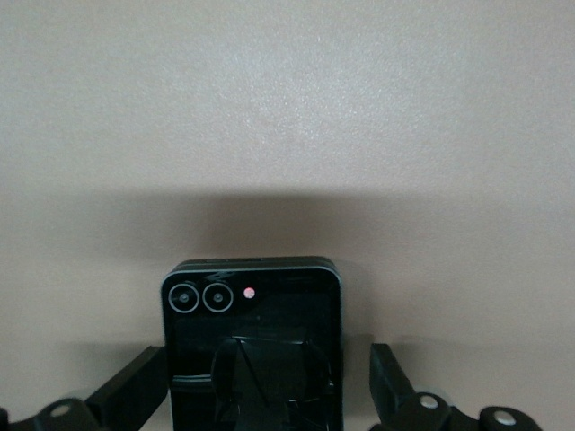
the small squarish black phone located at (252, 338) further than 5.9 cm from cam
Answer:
yes
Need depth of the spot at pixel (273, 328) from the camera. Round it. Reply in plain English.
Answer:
13 cm.
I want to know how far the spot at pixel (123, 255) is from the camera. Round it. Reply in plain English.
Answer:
I'd say 14 cm.
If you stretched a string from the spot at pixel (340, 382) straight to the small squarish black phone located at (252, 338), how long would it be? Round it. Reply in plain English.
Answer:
Roughly 4 cm in a straight line.
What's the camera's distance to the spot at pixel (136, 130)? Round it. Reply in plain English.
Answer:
I'd estimate 13 cm.
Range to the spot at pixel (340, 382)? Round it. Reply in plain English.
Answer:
Its depth is about 14 cm.
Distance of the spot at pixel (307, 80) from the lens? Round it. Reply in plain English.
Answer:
13 cm.
